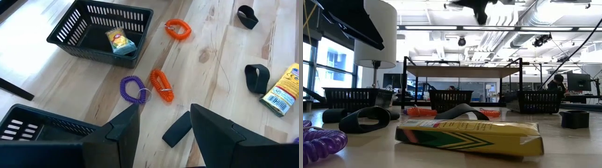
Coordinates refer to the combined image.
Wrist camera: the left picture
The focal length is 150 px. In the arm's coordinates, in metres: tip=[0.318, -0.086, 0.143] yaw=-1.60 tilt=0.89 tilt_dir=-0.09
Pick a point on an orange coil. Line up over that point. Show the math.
Orange coil: pixel (160, 86)
Where the gripper would land: (151, 144)
Offset right in the image ≈ 0.014 m
Offset up in the image ≈ 0.087 m
Image right, in the arm's axes = (cos(yaw), sin(yaw)) = (cos(-1.60), sin(-1.60)) = (-0.029, -1.000)
Image up, in the arm's axes = (-sin(yaw), cos(yaw)) = (1.000, -0.029)
Move = offset right * image right + offset up * image up = 0.014 * (-0.029, -1.000) + 0.087 * (1.000, -0.029) = (0.087, -0.017) m
Goal = tip + move = (0.318, -0.086) + (0.087, -0.017) = (0.405, -0.103) m
Length of the move = sqrt(0.087^2 + (-0.017)^2) = 0.089 m
Lined up before the move (within 0.02 m)? 0.089 >= 0.02, so no
